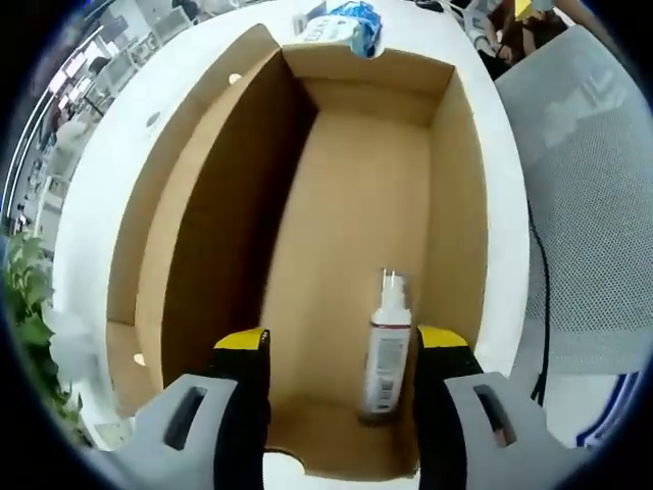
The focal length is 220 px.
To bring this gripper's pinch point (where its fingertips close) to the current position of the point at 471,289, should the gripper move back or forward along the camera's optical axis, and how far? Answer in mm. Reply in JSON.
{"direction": "back", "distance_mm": 34}

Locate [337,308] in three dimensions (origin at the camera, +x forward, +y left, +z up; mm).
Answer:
(164, -1, -56)

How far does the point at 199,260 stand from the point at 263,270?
6.6 cm

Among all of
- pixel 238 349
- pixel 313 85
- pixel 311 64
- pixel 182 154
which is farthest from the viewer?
pixel 182 154

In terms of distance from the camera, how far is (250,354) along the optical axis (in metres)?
0.076

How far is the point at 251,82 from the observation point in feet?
0.389

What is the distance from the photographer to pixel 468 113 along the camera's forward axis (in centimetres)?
10.7

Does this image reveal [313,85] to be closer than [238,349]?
No

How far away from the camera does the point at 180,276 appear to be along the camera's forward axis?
0.318ft

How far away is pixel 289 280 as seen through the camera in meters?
0.171

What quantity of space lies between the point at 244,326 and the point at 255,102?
0.586 feet

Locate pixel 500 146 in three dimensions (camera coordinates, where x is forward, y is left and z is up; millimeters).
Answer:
(197, -209, 115)

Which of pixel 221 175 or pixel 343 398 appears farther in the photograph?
pixel 343 398

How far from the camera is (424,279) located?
162mm

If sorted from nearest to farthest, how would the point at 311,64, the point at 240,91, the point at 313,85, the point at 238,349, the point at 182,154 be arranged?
the point at 238,349, the point at 240,91, the point at 311,64, the point at 313,85, the point at 182,154

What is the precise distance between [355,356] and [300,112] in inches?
9.16

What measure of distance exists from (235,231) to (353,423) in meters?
0.187

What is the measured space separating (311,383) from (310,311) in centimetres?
6.4

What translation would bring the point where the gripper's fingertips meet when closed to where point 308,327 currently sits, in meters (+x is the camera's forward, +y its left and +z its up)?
(0.038, 0.019, -0.021)

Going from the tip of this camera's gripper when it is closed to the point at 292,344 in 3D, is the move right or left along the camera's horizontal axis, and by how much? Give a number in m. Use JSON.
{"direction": "left", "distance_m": 0.033}

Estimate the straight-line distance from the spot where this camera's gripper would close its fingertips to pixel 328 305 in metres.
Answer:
0.041

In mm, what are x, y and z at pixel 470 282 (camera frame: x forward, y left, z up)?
(93, -69, -23)

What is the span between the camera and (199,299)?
4.44 inches

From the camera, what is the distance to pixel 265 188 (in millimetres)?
172

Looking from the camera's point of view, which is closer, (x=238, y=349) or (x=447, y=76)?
(x=238, y=349)

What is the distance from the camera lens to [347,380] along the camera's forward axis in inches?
5.89

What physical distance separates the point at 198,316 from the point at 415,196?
0.196 meters
